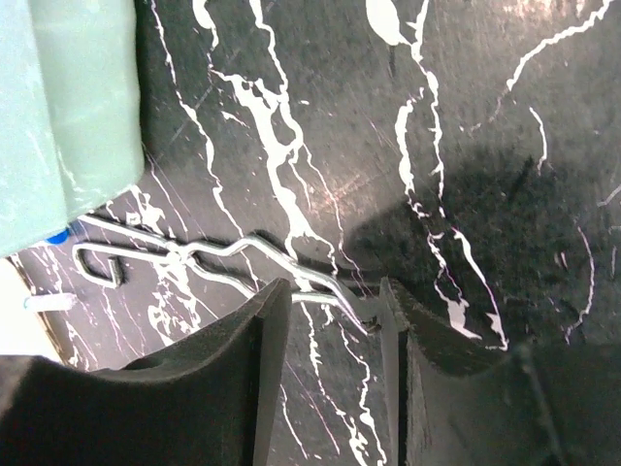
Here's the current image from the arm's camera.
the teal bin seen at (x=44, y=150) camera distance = 0.143 m
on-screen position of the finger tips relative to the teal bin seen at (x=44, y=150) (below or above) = below
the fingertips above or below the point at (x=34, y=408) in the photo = above
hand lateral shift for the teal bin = 0.099 m to the left
